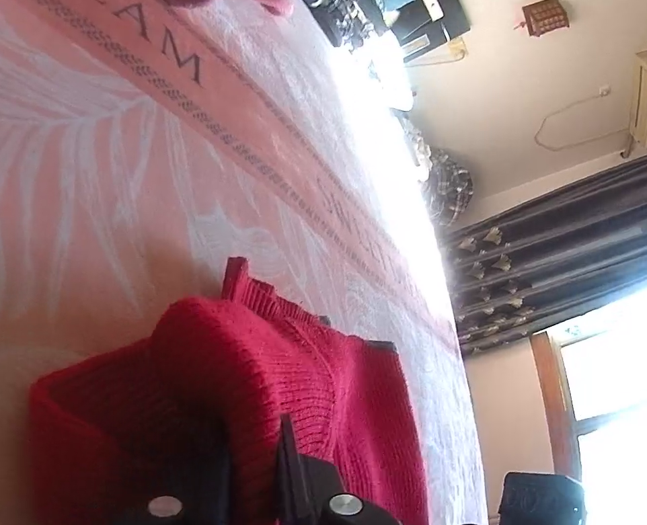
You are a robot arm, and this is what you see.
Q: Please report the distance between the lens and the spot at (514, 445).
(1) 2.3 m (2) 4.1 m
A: (1) 2.3 m
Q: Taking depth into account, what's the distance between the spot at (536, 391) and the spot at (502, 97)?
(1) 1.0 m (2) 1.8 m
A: (2) 1.8 m
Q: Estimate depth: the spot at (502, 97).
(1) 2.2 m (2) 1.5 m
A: (1) 2.2 m
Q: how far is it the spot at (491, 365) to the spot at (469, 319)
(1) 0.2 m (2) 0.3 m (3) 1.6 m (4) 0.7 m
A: (2) 0.3 m
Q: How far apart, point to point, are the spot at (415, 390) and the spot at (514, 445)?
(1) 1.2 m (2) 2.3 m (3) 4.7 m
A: (2) 2.3 m
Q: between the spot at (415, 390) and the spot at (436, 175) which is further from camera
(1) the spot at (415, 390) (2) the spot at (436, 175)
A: (2) the spot at (436, 175)
